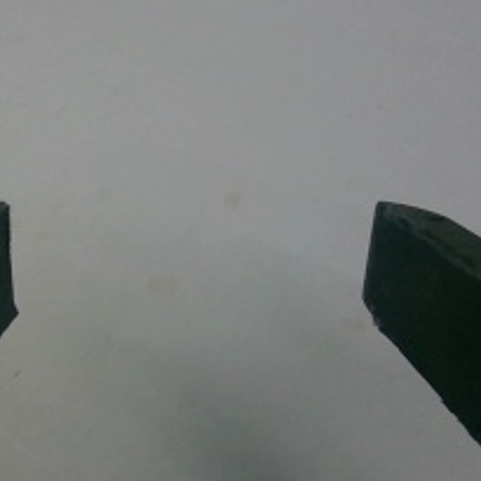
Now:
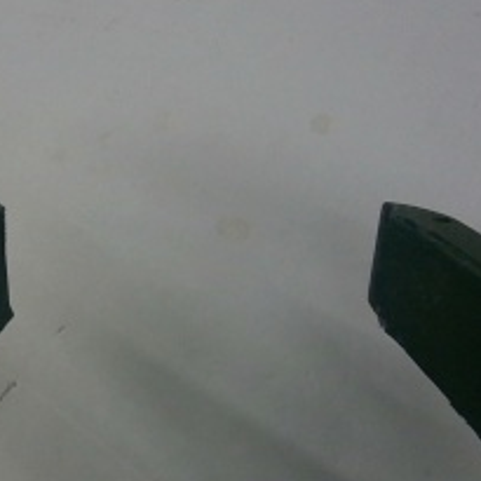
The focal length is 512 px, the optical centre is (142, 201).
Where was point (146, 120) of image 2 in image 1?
[90, 195]
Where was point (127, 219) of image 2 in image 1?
[74, 279]
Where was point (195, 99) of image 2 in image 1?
[131, 179]
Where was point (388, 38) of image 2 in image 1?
[282, 133]
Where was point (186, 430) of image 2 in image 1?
[124, 452]
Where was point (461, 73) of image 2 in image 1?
[335, 163]
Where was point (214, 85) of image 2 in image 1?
[147, 167]
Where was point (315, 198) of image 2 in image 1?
[226, 260]
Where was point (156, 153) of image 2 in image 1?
[98, 223]
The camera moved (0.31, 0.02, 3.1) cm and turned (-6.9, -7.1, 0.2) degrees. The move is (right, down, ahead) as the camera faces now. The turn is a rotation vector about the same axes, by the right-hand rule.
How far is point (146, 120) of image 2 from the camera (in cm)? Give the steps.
In image 1: (90, 195)
Lens distortion: small
Corrected for the turn = (90, 195) rotated by (6.9, 7.1, -0.2) degrees = (153, 133)
Disparity in y = 133 − 120 = 13 px
Pixels from centre = 133 − 201 = -68 px
Depth = (focal length × move down − pixels from centre × move ahead) / disparity = (512 × 0.02 − (-68) × 3.1) / 13 = (10.24 − (-210.8)) / 13 = 221.04 / 13 = 17.0 cm
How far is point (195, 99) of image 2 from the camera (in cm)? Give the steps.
In image 1: (131, 179)
Lens distortion: small
Corrected for the turn = (131, 179) rotated by (6.9, 7.1, -0.2) degrees = (195, 116)
Disparity in y = 116 − 99 = 17 px
Pixels from centre = 116 − 201 = -85 px
Depth = (focal length × move down − pixels from centre × move ahead) / disparity = (512 × 0.02 − (-85) × 3.1) / 17 = (10.24 − (-263.5)) / 17 = 273.74 / 17 = 16.1 cm
